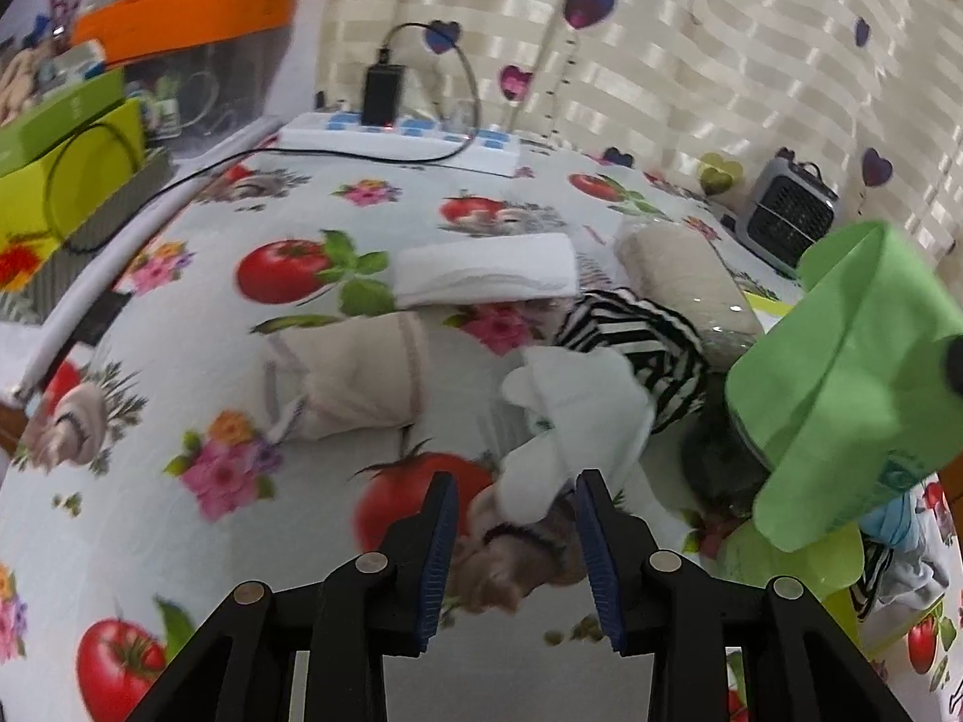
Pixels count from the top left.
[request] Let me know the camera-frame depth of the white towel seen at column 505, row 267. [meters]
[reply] 0.216 meters
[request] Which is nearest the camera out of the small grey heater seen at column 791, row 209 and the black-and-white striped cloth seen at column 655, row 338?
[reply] the black-and-white striped cloth
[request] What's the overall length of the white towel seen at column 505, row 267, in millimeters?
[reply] 102 millimeters
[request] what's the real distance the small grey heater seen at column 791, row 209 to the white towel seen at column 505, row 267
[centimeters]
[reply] 41.6 centimeters
